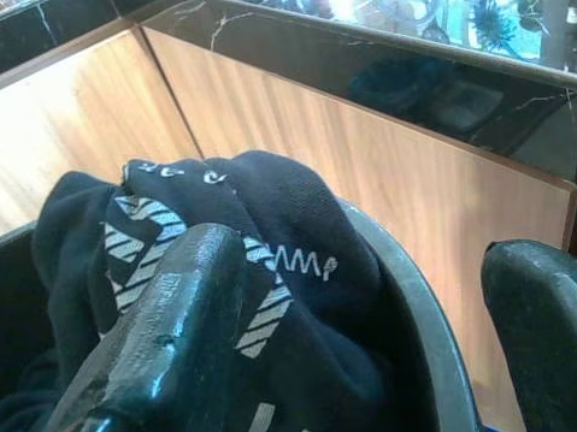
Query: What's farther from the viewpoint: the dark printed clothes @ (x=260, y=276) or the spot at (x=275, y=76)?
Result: The spot at (x=275, y=76).
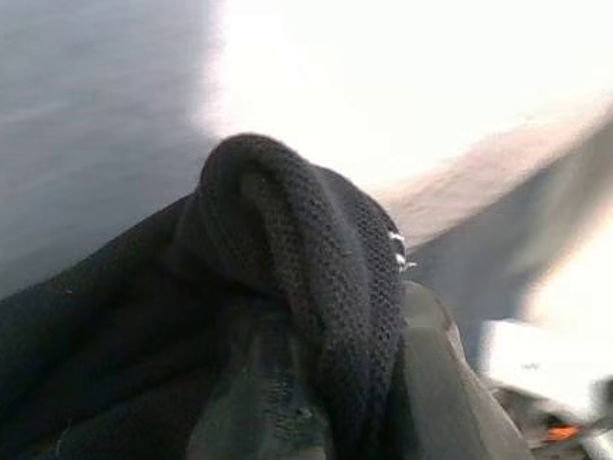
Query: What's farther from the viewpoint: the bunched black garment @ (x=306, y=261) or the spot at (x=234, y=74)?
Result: The spot at (x=234, y=74).
